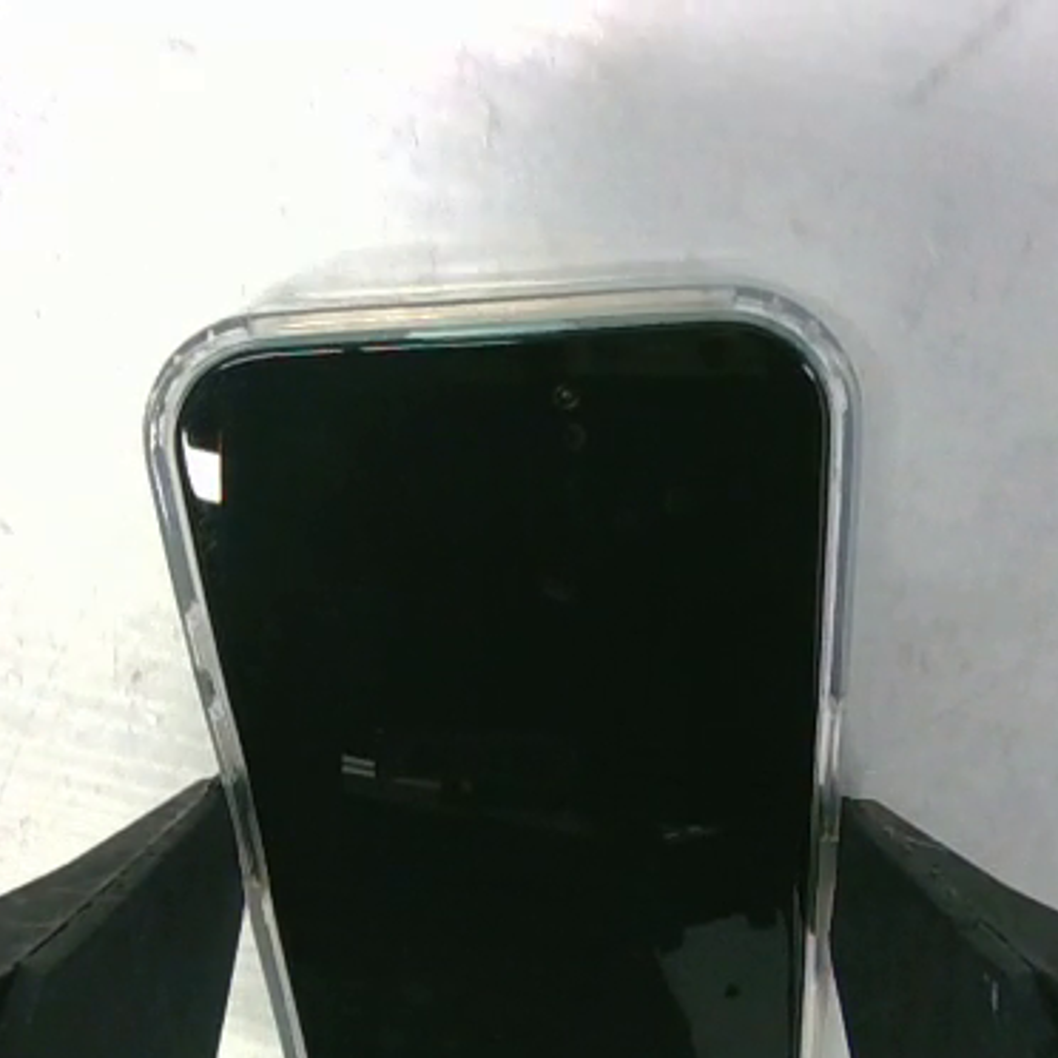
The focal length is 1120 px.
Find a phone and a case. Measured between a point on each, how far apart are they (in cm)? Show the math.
Phone: at (501, 556), depth ≈ 12.6 cm
Case: at (490, 305), depth ≈ 12.3 cm
Difference in the image plane ≈ 2.7 cm
Depth difference = 12.6 - 12.3 = 0.3 cm
Distance = sqrt(difference in the image plane^2 + depth difference^2) = sqrt(2.7^2 + 0.3^2) = 2.7 cm
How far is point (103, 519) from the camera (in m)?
0.139
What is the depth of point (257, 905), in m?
0.149
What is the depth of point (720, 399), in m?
0.118
